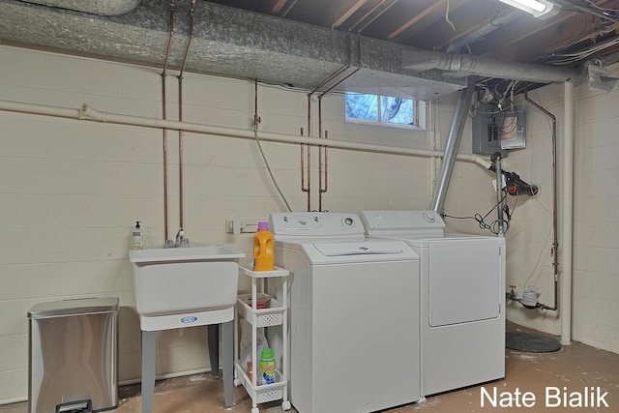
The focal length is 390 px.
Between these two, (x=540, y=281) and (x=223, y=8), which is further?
(x=540, y=281)

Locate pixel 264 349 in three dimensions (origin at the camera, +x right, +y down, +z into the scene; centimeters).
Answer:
(-27, 85, 229)

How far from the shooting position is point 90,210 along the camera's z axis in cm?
246

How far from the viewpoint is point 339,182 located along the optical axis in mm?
3215

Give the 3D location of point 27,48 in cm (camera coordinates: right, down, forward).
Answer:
(-169, -95, 232)

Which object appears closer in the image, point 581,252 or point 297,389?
point 297,389

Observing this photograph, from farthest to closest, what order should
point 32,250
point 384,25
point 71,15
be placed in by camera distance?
point 384,25 → point 32,250 → point 71,15

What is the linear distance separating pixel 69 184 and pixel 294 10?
1.84 metres

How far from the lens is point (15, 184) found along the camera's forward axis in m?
2.30

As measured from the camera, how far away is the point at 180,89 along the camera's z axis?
269 cm

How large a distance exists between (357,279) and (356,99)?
1.85m

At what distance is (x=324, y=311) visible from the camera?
205 centimetres

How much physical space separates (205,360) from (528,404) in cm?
207

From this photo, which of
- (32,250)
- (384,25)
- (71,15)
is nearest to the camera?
(71,15)

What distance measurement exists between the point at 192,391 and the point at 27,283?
1.19 meters

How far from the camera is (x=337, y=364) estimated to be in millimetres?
2070

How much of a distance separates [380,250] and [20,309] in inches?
85.5

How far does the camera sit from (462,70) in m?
2.80

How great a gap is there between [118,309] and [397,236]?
74.8 inches

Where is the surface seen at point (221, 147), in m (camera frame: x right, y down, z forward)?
(-0.64, -0.43, 2.80)

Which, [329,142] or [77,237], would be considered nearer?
[77,237]

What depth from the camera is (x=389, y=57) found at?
107 inches

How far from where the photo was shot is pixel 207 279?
2039 millimetres
